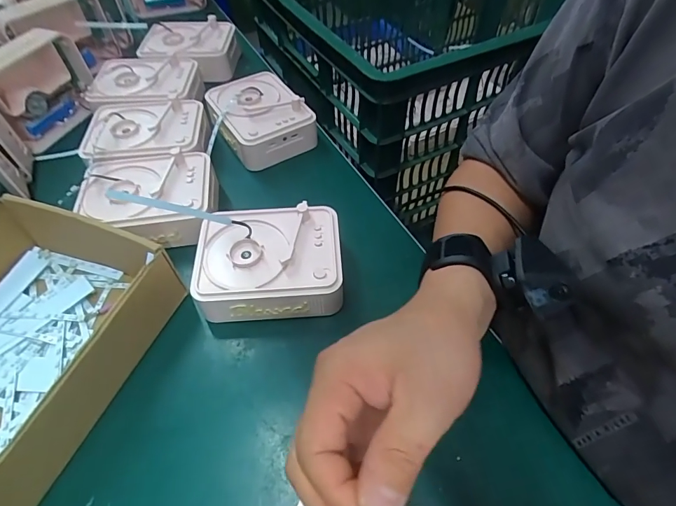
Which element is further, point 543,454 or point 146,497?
point 543,454

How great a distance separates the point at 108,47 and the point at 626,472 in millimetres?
771

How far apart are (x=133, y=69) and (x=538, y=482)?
623mm

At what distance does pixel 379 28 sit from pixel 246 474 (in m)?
0.942

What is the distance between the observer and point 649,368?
0.239 m

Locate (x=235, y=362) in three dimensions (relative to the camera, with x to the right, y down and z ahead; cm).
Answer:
(-8.6, 9.1, 33.1)

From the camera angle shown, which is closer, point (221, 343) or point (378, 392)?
point (378, 392)

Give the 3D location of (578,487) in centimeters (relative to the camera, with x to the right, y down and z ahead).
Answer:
(17.4, 16.9, 28.6)

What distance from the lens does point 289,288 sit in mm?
324

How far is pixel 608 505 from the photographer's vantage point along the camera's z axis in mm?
275

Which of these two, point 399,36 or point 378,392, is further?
point 399,36

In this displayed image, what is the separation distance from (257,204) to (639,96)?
35.9cm

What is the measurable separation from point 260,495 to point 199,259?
187mm

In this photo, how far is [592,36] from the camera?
236 mm

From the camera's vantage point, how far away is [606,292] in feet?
0.782

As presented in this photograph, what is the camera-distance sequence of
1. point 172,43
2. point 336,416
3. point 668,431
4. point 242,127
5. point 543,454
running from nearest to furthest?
point 336,416
point 668,431
point 543,454
point 242,127
point 172,43

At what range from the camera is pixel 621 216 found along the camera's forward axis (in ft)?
0.731

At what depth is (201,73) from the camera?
54.8 centimetres

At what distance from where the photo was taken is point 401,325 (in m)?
0.205

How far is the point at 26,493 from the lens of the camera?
272 millimetres

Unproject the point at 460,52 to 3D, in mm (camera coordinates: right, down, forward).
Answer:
(145, -237, 467)

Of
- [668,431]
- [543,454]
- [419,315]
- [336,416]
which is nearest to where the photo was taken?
[336,416]

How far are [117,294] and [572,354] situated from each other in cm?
38.2
